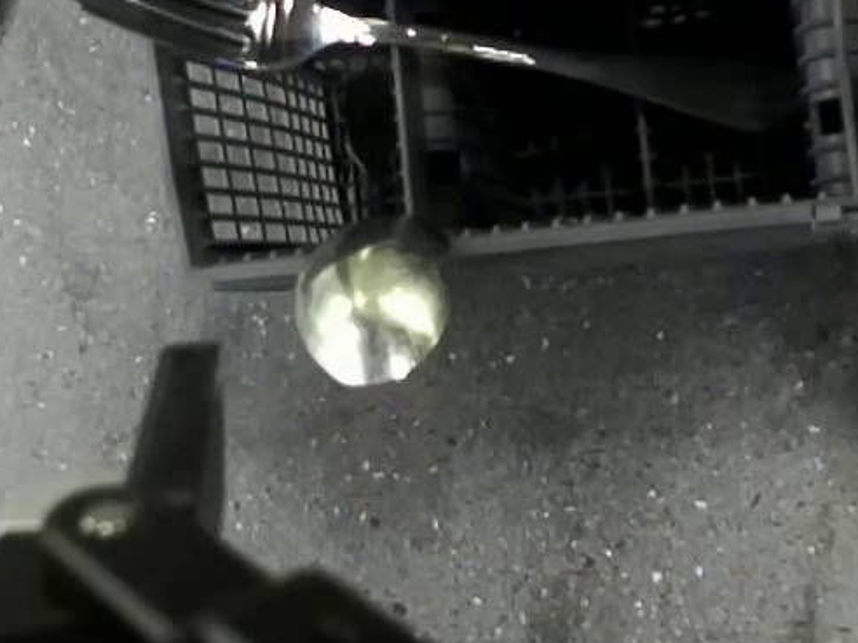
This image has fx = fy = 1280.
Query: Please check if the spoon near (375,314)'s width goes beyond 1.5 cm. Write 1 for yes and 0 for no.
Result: 1
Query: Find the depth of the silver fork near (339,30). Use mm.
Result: 311 mm
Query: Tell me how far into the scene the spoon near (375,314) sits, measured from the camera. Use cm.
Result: 28.5 cm
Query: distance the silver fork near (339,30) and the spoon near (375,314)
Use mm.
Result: 73 mm
